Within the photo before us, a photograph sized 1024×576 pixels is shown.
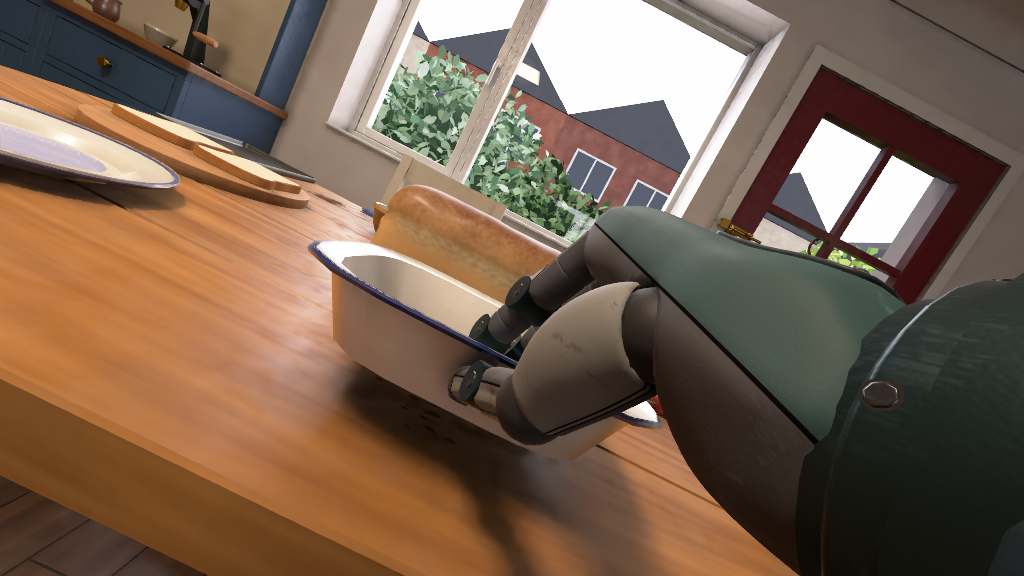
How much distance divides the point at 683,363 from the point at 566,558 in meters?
0.152

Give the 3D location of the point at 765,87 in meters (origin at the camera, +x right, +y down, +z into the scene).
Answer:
(1.007, -0.796, 1.519)

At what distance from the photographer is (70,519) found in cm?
74.0

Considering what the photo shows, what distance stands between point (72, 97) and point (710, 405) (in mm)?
892

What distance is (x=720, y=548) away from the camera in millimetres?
246

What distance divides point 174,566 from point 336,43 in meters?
1.744

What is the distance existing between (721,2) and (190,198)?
77.31 inches

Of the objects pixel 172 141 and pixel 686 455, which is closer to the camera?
pixel 686 455

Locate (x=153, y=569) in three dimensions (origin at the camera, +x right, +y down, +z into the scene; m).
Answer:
(-0.683, 0.537, 0.729)

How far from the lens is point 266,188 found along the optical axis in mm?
528

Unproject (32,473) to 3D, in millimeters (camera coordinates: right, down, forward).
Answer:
(-166, 64, 132)

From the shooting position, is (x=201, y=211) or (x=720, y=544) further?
(x=201, y=211)

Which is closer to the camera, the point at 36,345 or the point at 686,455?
the point at 686,455

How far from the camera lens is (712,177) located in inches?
61.82

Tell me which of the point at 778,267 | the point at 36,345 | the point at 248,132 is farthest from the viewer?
the point at 248,132

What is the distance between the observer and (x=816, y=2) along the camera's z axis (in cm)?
147.4

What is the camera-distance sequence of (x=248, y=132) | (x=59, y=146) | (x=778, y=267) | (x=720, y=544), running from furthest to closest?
(x=248, y=132), (x=59, y=146), (x=720, y=544), (x=778, y=267)

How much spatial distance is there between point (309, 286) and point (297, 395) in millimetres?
161

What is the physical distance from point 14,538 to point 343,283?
1.048 metres

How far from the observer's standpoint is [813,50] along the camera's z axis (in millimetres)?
1486

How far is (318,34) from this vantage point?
155.9 centimetres

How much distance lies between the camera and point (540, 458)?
243mm

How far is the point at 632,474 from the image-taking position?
28.5 centimetres
